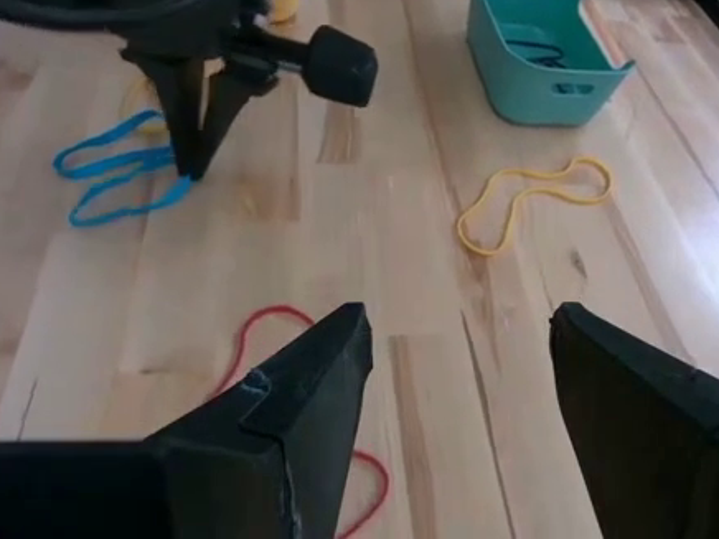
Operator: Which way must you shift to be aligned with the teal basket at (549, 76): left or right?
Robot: Right, no doubt.
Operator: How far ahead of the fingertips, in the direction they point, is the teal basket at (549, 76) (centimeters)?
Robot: Around 29.2 centimeters forward.
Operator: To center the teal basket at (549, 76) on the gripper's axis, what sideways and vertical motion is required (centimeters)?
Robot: Move the gripper 8.1 centimeters right and 3.2 centimeters up.
